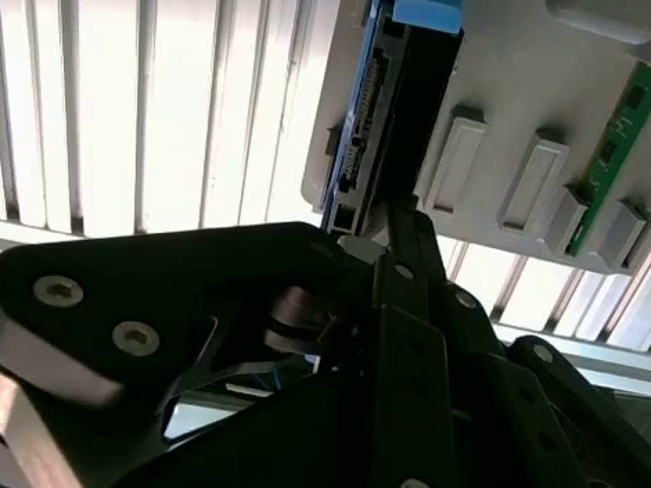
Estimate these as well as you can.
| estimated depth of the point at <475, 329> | 4.4 inches |
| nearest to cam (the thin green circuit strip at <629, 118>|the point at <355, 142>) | The point at <355, 142> |
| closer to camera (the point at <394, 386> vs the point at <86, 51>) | The point at <394, 386> |
